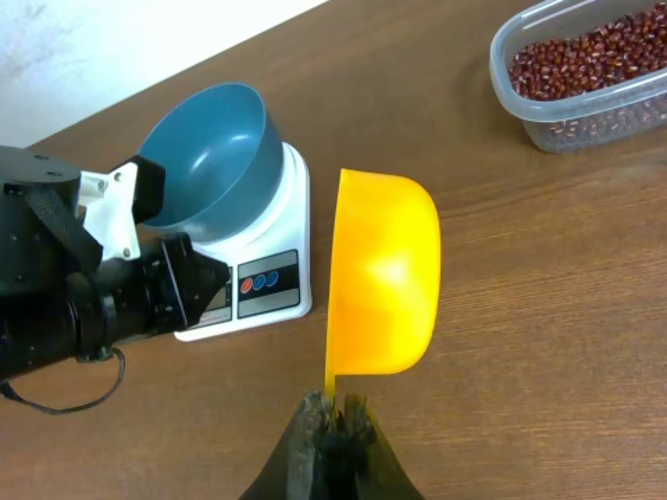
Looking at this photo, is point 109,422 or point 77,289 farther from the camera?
point 109,422

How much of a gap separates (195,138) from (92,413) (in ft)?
1.018

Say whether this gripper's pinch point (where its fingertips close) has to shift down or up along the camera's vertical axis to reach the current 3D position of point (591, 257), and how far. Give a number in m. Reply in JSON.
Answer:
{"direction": "up", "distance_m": 0.029}

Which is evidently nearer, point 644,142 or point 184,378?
point 644,142

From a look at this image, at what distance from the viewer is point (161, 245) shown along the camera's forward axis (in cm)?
30.2

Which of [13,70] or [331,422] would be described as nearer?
[331,422]

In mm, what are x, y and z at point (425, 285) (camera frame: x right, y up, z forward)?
(20, -8, 99)

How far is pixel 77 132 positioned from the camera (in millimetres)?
810

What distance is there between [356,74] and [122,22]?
0.388 meters

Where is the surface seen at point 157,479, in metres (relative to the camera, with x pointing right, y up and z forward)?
(-0.156, -0.204, 0.400)

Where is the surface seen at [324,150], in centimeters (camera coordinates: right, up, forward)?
(-1.0, 11.1, 50.2)

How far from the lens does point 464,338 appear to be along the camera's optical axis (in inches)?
13.29

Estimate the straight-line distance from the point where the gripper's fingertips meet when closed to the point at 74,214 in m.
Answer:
0.201

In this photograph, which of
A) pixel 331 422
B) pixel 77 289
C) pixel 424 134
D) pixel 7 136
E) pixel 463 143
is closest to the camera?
pixel 331 422

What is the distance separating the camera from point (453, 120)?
44.0cm

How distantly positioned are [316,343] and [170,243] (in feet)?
0.508

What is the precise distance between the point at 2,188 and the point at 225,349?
0.868 ft

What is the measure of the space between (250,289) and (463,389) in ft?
0.695

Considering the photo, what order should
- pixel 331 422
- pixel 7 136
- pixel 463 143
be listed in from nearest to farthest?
1. pixel 331 422
2. pixel 463 143
3. pixel 7 136

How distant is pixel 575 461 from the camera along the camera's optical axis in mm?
273

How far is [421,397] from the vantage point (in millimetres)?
331

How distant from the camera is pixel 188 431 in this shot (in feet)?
1.339

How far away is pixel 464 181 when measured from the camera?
402 mm

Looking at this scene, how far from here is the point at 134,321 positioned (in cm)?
29.6

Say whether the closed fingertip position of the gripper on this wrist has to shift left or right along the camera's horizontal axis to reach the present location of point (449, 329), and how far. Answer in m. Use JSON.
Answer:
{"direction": "right", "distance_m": 0.088}

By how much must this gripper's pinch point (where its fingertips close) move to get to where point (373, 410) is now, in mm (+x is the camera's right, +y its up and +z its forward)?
(29, -88, 248)

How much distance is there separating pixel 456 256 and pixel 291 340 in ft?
0.532
